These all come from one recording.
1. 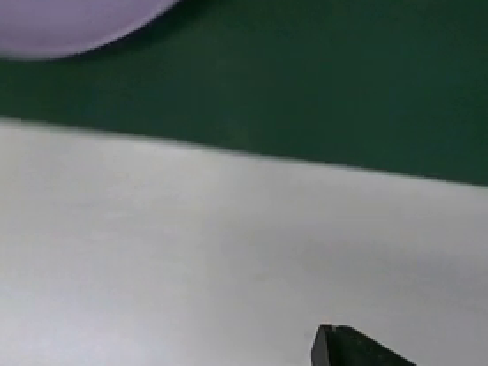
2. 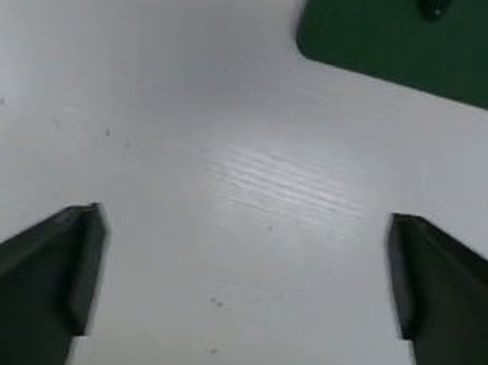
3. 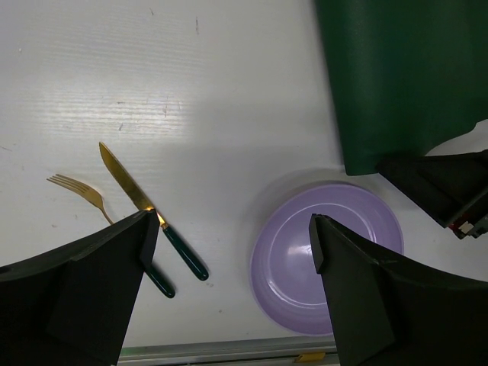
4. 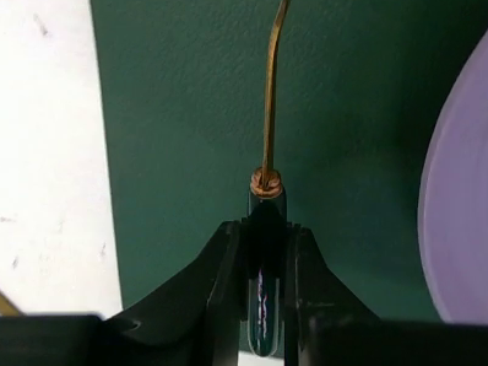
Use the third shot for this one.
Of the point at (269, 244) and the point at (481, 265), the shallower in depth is the point at (269, 244).
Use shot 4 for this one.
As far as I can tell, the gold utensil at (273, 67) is 13 centimetres from the camera.
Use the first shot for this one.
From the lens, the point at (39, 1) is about 33 centimetres away.
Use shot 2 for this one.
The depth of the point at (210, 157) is 34 centimetres.
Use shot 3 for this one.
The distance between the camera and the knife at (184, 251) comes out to 35 centimetres.
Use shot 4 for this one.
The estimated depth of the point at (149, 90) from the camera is 17 centimetres.
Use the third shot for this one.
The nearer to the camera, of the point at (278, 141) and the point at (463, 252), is the point at (278, 141).
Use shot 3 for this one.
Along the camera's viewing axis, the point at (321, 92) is 34 centimetres out.
